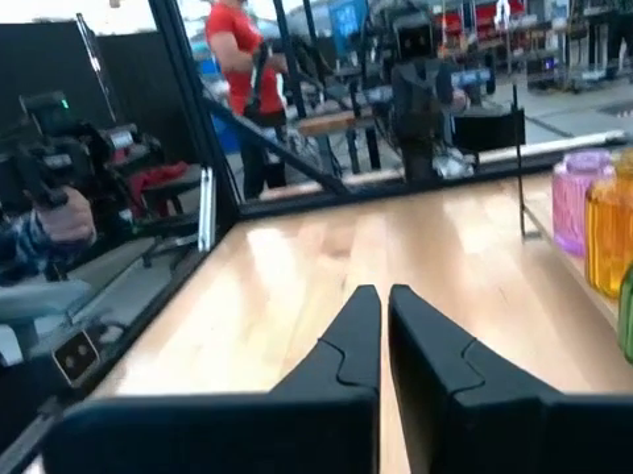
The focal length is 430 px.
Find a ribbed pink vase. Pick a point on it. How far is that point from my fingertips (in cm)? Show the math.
Where the fingertips would meet: at (380, 309), depth ~ 10.9 cm
Ribbed pink vase: at (584, 165), depth ~ 33.9 cm
Forward = object depth - fingertip depth = 33.9 - 10.9 = 23.0 cm
Right of the fingertips ~ 18.5 cm
Down from the fingertips ~ -7.6 cm
Distance = sqrt(forward**2 + right**2 + down**2) = sqrt(23.0**2 + 18.5**2 + (-7.6)**2) = 30.5 cm
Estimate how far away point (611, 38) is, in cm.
464.8
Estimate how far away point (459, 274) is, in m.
0.462
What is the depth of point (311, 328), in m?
0.422
